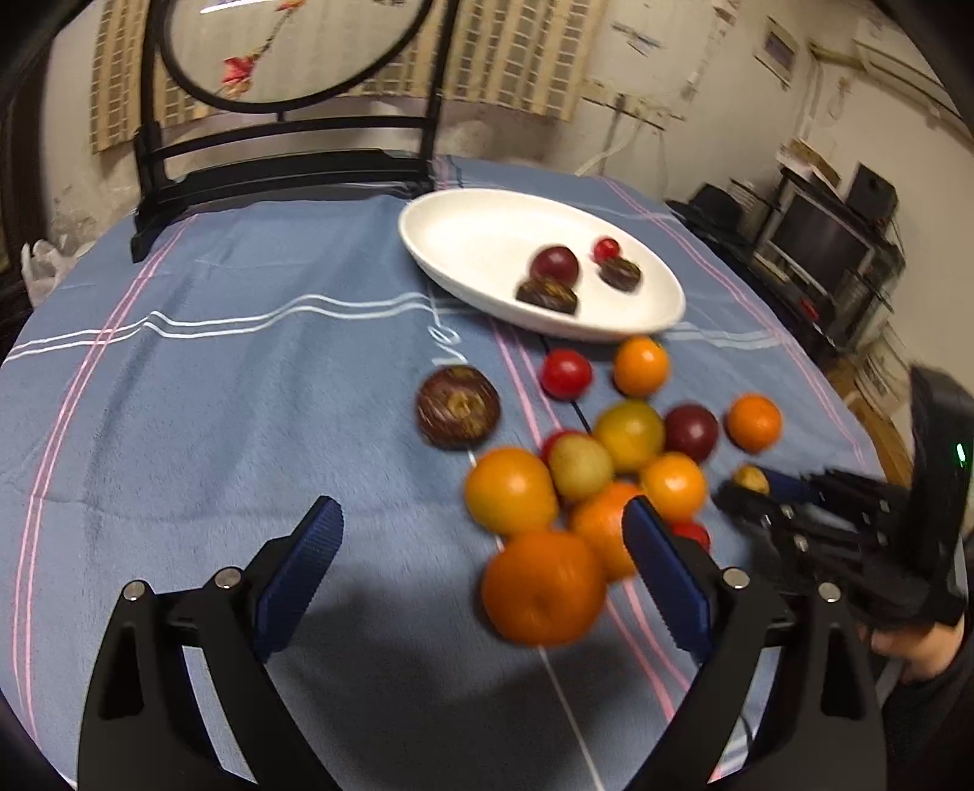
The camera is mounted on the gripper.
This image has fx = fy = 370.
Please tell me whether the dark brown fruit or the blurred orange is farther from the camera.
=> The dark brown fruit.
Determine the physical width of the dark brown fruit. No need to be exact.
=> 4 cm.
